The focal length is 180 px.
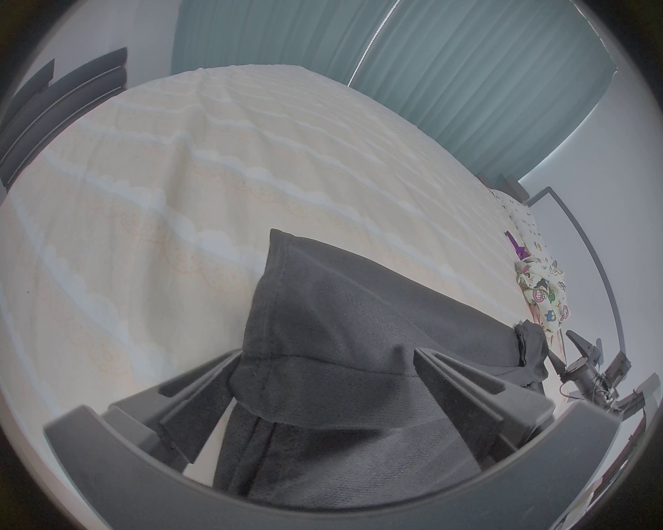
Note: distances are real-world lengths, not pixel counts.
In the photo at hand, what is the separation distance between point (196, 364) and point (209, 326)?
0.02 m

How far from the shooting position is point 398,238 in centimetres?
17.8

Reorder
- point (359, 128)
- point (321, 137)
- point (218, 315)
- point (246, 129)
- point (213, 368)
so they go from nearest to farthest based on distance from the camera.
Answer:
point (213, 368) → point (218, 315) → point (246, 129) → point (321, 137) → point (359, 128)

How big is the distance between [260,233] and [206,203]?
4.8cm

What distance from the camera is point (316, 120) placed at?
0.25 m

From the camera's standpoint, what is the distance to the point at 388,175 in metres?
0.24

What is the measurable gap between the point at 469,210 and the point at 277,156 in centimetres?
46.8

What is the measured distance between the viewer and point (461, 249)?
239mm

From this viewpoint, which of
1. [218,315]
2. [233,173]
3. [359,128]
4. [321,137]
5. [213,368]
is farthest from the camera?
[359,128]

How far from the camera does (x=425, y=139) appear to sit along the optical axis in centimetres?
66.3

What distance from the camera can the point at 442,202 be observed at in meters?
0.29

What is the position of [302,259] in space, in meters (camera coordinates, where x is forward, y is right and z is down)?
(0.116, -0.018, -0.003)

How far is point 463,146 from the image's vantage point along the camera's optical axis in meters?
1.07

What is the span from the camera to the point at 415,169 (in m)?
0.32

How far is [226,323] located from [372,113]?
2.218 feet

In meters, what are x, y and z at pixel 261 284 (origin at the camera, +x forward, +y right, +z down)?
(0.102, -0.041, 0.011)

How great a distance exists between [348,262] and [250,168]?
4.78 inches

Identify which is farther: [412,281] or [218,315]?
[412,281]

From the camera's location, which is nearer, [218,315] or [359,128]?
[218,315]

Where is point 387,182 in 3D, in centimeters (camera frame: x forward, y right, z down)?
(22.9, 7.9, -11.5)

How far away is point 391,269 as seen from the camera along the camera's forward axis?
0.502ft

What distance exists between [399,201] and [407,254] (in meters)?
0.09

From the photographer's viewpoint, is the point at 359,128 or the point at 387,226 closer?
the point at 387,226
